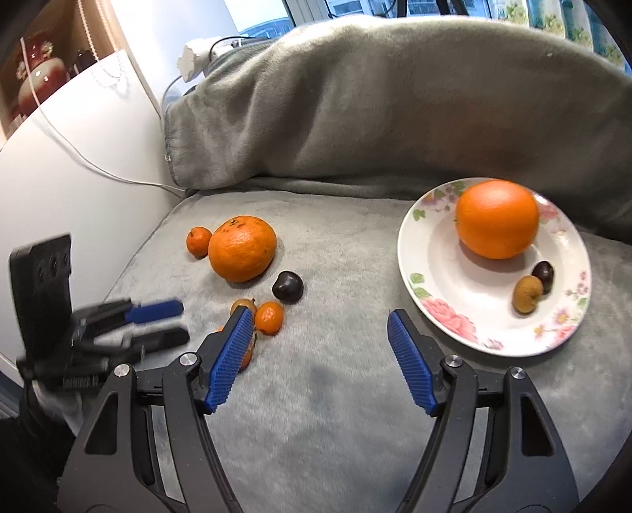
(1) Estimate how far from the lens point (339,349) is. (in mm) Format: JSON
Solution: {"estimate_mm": 173}
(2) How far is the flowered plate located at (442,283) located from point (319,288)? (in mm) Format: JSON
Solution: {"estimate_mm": 107}
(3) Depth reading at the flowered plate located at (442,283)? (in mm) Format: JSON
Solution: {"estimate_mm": 171}
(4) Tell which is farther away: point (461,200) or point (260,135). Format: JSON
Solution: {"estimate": "point (260,135)"}
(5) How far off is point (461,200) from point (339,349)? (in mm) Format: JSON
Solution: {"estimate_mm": 151}
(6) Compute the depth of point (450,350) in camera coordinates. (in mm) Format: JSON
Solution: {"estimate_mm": 145}
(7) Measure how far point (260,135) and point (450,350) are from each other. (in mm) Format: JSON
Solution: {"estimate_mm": 298}
